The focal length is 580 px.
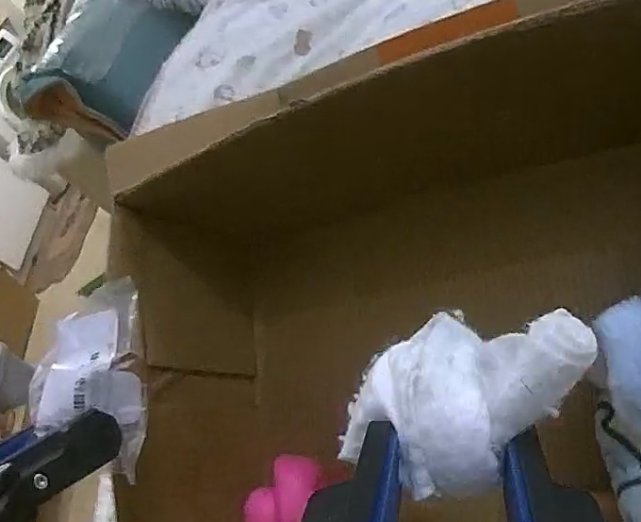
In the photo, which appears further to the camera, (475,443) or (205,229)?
(205,229)

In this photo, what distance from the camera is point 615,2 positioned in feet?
0.48

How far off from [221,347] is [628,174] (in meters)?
0.23

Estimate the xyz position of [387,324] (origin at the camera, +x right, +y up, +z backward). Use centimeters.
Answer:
(3.4, -3.2, -28.9)

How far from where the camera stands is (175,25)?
0.70 meters

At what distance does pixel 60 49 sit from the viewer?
555mm

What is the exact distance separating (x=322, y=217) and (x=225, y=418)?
0.403ft

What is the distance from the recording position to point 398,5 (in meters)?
0.54

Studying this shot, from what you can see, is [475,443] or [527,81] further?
[527,81]

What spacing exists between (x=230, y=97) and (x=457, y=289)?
0.35 meters

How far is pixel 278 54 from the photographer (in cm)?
56.1

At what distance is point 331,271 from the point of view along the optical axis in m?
0.32

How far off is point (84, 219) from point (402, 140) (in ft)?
7.72

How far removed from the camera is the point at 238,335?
0.34 m

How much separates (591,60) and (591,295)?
0.10m

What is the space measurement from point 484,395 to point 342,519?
42 mm

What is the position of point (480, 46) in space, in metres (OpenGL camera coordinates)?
(0.049, 0.071, -0.176)

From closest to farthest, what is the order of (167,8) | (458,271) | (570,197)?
(570,197), (458,271), (167,8)

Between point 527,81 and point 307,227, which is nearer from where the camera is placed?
point 527,81

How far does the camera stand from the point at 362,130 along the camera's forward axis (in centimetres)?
23.0

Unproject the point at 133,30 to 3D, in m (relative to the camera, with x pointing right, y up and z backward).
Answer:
(-0.233, 0.269, -0.629)

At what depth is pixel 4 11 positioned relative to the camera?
2.63 meters

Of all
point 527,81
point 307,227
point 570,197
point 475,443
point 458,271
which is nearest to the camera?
point 475,443
